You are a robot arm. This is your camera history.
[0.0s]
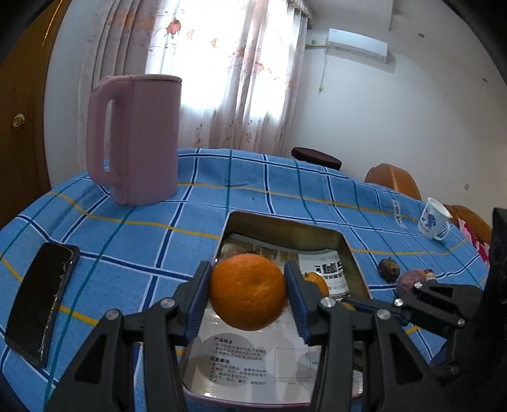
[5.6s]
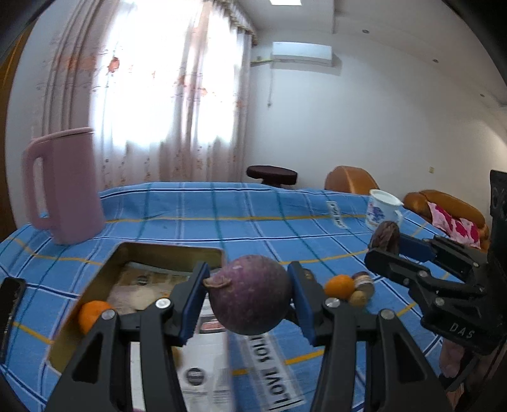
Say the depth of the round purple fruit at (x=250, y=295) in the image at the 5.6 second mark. 0.086 m
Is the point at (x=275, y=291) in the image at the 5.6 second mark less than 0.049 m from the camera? no
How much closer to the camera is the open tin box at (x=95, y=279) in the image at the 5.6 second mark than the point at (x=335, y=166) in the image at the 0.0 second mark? 1.784 m
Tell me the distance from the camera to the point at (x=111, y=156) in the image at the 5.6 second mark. 0.828 m
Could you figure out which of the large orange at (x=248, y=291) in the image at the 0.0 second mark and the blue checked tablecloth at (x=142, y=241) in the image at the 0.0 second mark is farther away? the blue checked tablecloth
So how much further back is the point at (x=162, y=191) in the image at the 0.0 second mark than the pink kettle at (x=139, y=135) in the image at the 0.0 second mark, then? 0.070 m
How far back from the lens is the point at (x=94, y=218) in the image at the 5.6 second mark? 0.301 m
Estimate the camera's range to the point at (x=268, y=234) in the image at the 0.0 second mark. 0.245 m
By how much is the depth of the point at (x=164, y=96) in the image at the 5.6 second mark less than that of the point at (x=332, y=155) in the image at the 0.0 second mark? 1.234 m
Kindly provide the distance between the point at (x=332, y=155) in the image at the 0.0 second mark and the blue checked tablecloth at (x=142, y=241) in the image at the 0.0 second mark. 2.587 m
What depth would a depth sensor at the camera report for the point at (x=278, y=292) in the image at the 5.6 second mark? 0.091 m
